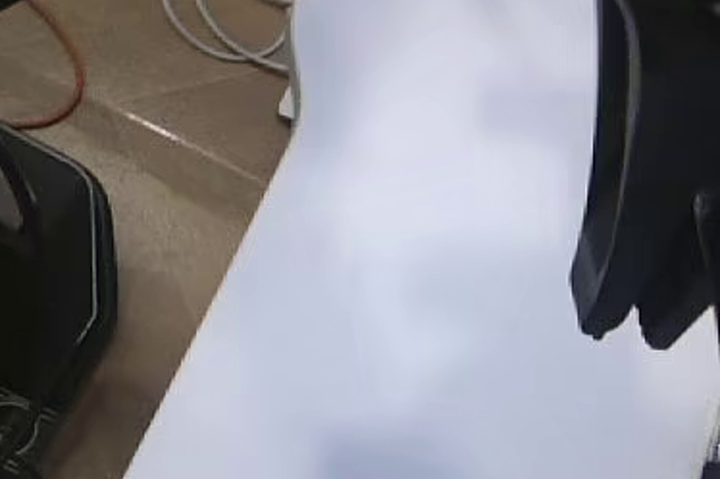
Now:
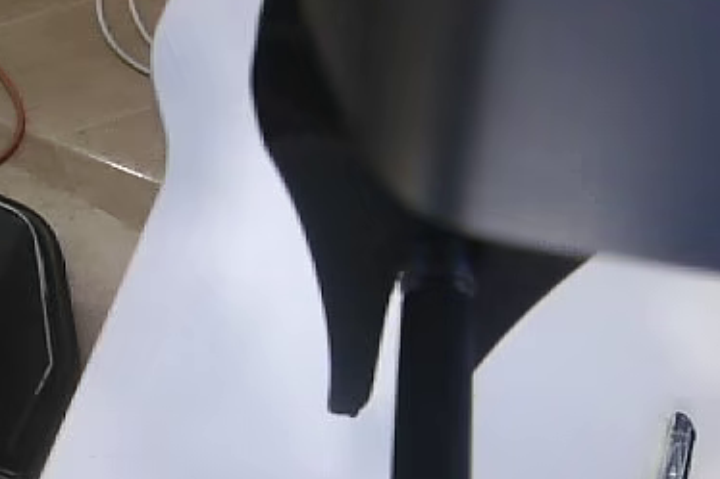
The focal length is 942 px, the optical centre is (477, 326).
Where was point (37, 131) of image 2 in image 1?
[94, 95]
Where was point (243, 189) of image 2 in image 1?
[364, 144]
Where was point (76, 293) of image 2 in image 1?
[120, 250]
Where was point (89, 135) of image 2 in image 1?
[145, 103]
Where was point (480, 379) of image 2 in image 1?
[558, 340]
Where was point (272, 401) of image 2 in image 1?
[375, 337]
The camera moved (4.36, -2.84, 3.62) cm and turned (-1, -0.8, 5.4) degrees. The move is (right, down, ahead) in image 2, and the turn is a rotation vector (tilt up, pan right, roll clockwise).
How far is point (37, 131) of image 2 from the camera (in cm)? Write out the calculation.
Match in image 1: (94, 95)
Lens distortion: small
Corrected for the turn = (94, 95) rotated by (1, 0.8, -5.4) degrees = (87, 115)
Parallax in x = 87 − 37 = 50 px
Pixels from centre = 87 − 477 = -390 px
Depth = (focal length × move right − pixels from centre × move ahead) / parallax = (942 × 4.36 − (-390) × 3.62) / 50 = (4107.12 − (-1411.8)) / 50 = 5518.92 / 50 = 110.4 cm
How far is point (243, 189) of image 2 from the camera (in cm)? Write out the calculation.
Match in image 1: (364, 144)
Lens distortion: small
Corrected for the turn = (364, 144) rotated by (1, 0.8, -5.4) degrees = (360, 138)
Parallax in x = 360 − 243 = 117 px
Pixels from centre = 360 − 477 = -117 px
Depth = (focal length × move right − pixels from centre × move ahead) / parallax = (942 × 4.36 − (-117) × 3.62) / 117 = (4107.12 − (-423.54)) / 117 = 4530.66 / 117 = 38.7 cm
